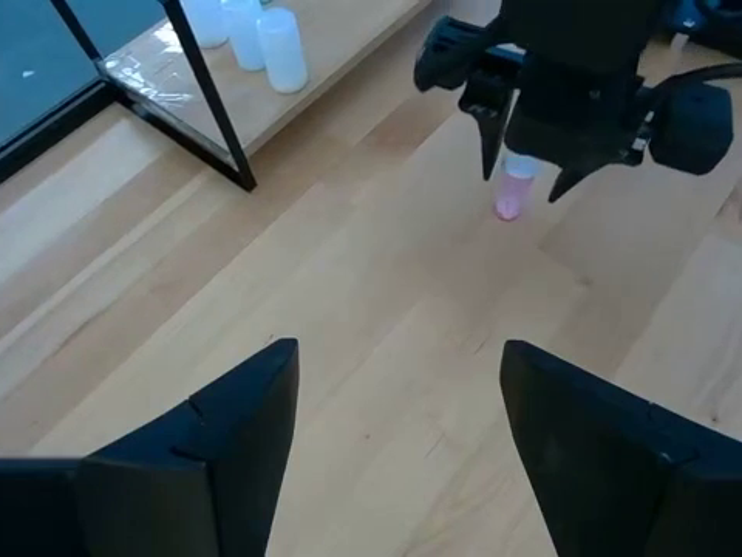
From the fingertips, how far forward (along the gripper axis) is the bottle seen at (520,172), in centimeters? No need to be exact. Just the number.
27

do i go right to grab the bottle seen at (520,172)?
yep

